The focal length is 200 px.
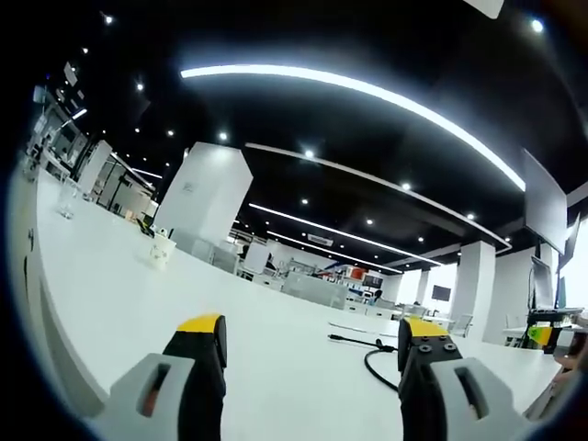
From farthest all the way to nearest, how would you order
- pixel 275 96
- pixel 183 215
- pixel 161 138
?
pixel 161 138 → pixel 183 215 → pixel 275 96

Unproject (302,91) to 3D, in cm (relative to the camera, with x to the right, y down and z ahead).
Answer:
(-8.1, -162.9, 194.2)

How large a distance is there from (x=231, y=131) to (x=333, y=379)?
3.53m

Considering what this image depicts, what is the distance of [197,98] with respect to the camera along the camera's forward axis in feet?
7.14

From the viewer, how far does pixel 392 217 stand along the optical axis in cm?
395.8

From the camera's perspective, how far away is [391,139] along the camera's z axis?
7.322ft

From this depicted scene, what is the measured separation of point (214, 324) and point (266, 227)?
5.16 m

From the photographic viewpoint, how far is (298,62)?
1524mm

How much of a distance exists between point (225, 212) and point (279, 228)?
2.13 m

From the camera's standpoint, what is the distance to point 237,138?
2.99 metres

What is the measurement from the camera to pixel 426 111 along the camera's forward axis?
1298 mm

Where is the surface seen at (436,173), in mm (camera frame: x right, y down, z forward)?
(1947, -803, 2420)

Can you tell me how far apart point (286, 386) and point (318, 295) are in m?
1.15

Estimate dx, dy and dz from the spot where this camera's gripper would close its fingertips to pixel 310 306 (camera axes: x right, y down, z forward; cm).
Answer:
(0.6, 33.9, 75.8)

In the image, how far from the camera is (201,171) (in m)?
2.72

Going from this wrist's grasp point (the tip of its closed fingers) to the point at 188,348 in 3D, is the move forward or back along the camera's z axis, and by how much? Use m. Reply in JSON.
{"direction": "back", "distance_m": 0.062}

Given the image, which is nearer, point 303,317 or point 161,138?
point 303,317

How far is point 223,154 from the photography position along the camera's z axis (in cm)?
283.7

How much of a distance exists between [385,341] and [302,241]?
465.0 cm

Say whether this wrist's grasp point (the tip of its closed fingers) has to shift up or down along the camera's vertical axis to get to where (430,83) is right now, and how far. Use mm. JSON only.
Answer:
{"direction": "up", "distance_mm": 1476}

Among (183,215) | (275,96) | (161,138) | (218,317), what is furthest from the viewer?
(161,138)

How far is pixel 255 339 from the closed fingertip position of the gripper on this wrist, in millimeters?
187

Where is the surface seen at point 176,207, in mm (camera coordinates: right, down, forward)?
(-2080, -292, 2516)

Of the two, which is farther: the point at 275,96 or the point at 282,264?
the point at 282,264

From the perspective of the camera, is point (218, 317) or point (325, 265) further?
point (325, 265)

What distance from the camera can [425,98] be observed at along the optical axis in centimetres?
144.3

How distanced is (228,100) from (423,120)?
2.65 m
